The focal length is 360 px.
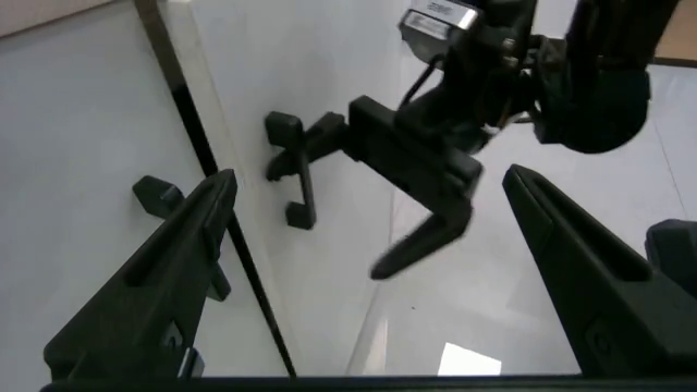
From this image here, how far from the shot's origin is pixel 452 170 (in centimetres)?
23.8

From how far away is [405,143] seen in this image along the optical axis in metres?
0.255

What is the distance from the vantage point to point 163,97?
20.7 cm

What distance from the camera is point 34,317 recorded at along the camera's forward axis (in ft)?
0.553

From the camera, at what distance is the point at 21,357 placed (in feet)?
0.549

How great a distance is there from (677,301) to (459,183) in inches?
6.37

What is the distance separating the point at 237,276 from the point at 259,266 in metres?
0.020

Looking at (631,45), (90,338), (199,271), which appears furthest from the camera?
(631,45)

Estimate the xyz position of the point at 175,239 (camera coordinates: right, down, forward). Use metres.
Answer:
(-0.045, 0.010, 0.096)

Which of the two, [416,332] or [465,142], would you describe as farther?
[416,332]

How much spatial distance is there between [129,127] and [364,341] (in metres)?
0.744

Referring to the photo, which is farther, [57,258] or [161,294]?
[57,258]

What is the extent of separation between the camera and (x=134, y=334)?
0.069m

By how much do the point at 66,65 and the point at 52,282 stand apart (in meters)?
0.102

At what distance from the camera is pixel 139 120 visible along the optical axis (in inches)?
7.74

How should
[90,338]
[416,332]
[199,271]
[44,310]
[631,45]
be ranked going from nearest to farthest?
[90,338], [199,271], [44,310], [631,45], [416,332]

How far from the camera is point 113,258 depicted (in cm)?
20.0

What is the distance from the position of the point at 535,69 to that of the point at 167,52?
26.1 cm

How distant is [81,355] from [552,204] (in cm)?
12.1

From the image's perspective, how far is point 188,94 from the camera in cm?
22.1

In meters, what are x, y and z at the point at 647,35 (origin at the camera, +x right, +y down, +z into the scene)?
(0.202, -0.111, 0.237)

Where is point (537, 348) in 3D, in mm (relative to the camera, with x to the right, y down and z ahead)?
(437, 335, 807)
